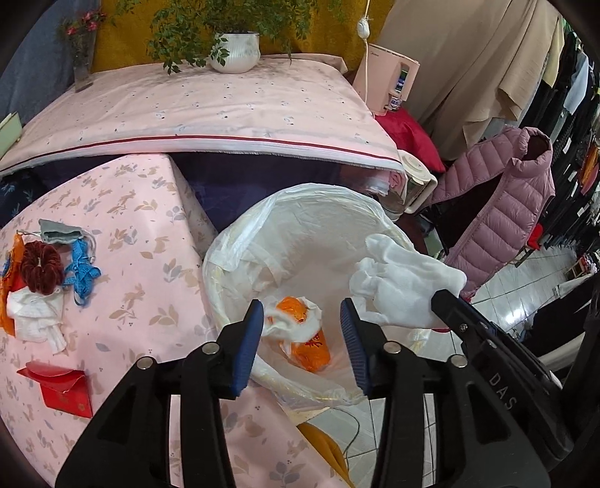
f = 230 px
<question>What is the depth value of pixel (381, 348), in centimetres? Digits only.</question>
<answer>7.7</answer>
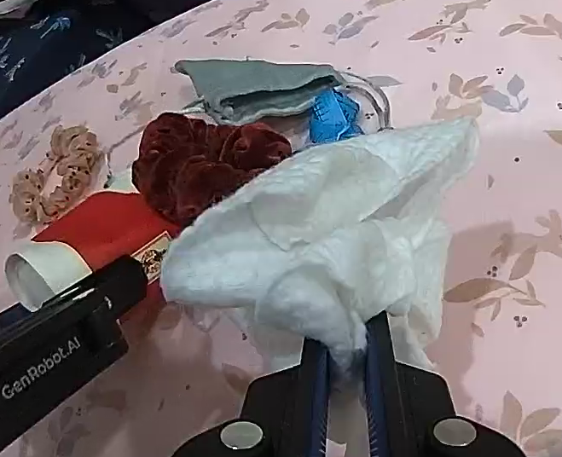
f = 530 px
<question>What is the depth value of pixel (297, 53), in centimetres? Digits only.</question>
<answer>30.9</answer>
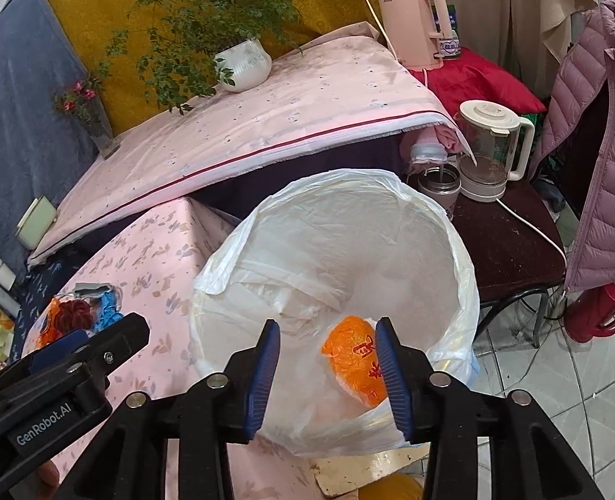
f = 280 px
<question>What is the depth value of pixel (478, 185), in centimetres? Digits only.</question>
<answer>54.6</answer>
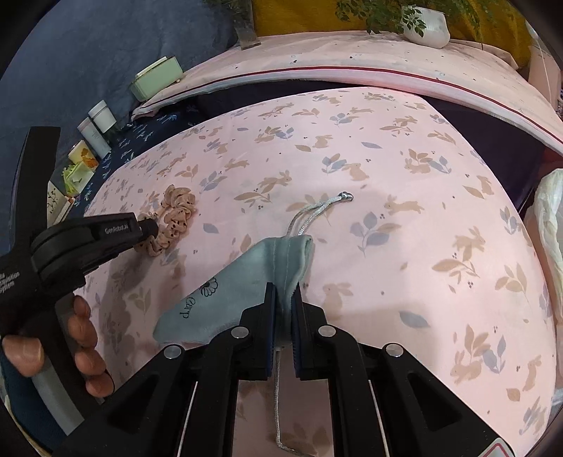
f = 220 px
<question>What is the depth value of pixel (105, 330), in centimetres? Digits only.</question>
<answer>14.7</answer>
